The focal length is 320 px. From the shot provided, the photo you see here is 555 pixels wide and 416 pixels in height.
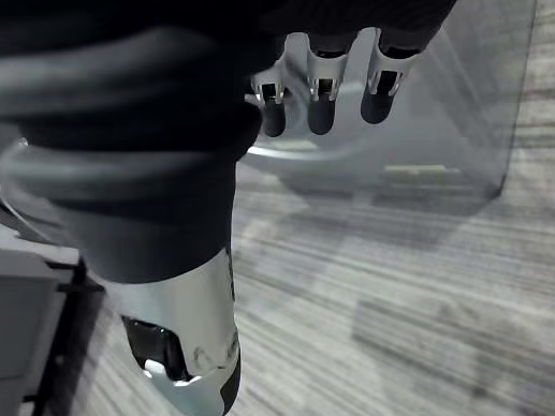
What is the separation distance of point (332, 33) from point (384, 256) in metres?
0.615

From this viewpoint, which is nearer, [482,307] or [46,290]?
[482,307]

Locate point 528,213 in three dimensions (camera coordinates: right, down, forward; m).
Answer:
(0.387, 0.009, 0.490)

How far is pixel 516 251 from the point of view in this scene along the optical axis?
1.613 feet

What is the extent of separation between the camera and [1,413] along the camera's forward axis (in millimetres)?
1170

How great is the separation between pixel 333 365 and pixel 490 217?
41.1cm

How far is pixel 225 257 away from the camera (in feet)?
0.260

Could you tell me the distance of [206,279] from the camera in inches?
2.89

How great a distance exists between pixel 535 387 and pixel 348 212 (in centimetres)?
41.6

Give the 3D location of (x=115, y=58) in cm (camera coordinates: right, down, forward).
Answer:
(-2.3, -2.1, 4.6)

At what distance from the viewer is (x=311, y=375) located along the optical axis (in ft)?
2.285

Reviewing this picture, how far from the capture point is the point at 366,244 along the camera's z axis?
67.2 cm

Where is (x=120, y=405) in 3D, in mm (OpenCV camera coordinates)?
(-566, 717, 1199)

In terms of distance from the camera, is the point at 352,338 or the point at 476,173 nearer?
the point at 476,173

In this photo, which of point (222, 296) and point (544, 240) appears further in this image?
point (544, 240)

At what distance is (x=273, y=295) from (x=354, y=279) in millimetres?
237

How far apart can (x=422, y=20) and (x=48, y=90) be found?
0.261ft

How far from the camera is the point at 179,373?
3.09 inches

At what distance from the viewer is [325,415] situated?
0.655 meters

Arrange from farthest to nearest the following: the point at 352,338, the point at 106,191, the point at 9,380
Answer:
the point at 9,380 > the point at 352,338 > the point at 106,191

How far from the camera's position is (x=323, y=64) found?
0.383 feet

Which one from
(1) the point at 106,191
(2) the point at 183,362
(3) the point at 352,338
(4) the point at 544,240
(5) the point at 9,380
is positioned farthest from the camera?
(5) the point at 9,380

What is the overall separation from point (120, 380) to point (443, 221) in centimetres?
126.8
